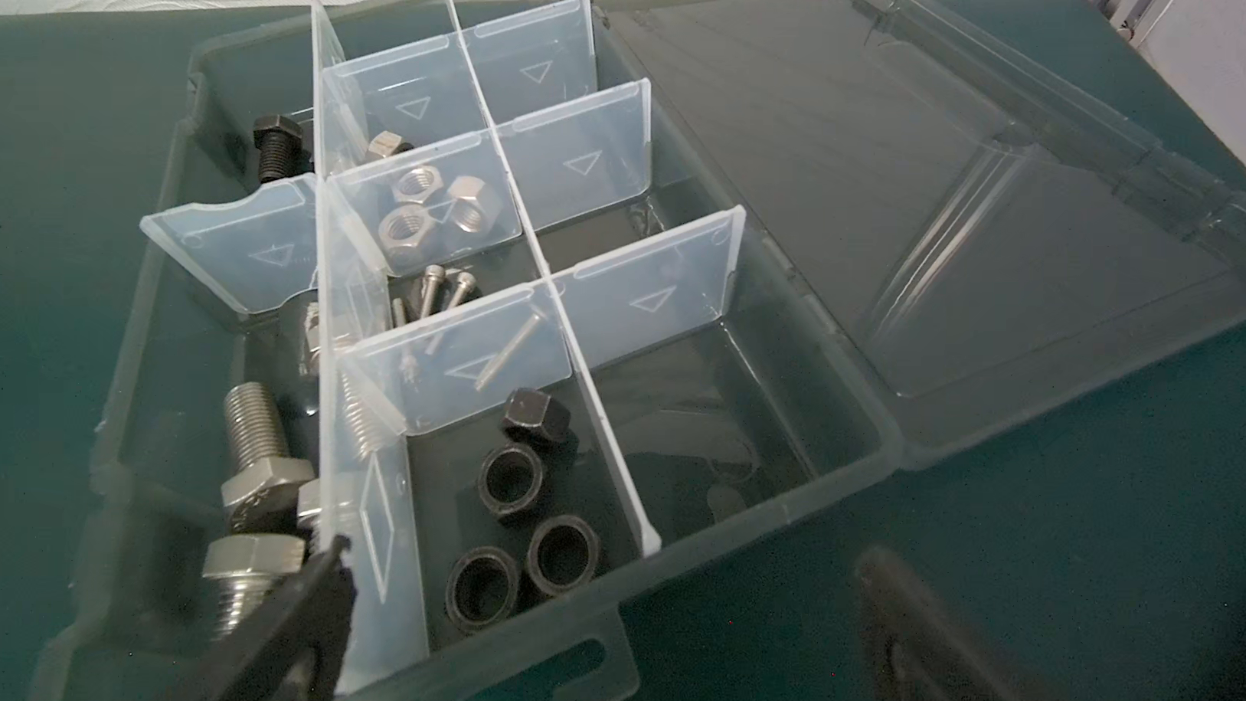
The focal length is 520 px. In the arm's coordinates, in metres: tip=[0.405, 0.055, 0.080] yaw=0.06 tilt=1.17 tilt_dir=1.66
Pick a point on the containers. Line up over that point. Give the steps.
Containers: at (655, 303)
Where the gripper would land: (597, 608)
Error right in the image ≈ 0.020 m
Error up in the image ≈ 0.089 m
Image right, in the arm's axes = (cos(yaw), sin(yaw)) = (cos(0.06), sin(0.06)) = (0.998, 0.060)
Image up, in the arm's axes = (-sin(yaw), cos(yaw)) = (-0.060, 0.998)
Move = error right × image right + error up × image up = 0.020 × (0.998, 0.060) + 0.089 × (-0.060, 0.998) = (0.015, 0.090) m
New position = tip + move = (0.405, 0.055) + (0.015, 0.090) = (0.420, 0.145) m
Distance to move = √(0.015² + 0.090²) = 0.091 m
Lined up already (within 0.02 m)? 0.091 ≥ 0.02, so no
